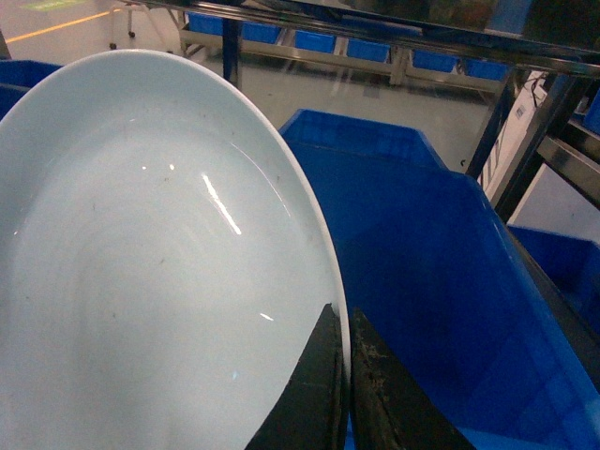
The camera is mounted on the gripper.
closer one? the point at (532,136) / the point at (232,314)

the point at (232,314)

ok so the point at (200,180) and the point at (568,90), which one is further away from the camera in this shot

the point at (568,90)

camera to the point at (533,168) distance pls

0.913 meters

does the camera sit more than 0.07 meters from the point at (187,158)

yes

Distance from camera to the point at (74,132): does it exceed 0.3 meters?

no

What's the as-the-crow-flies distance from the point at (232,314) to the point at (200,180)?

0.045 meters

